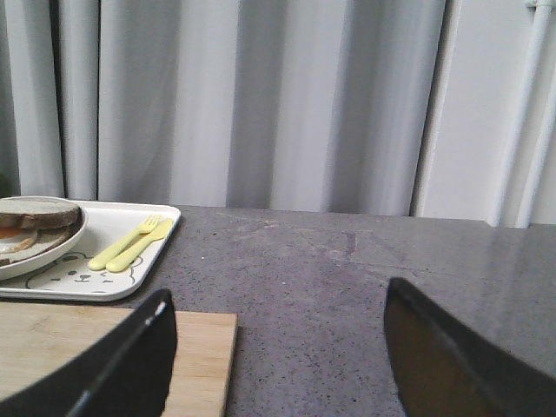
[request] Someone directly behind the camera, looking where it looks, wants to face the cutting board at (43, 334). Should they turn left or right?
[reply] Left
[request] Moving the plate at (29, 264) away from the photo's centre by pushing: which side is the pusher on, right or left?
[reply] Right
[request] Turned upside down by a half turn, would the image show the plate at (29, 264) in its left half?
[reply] No
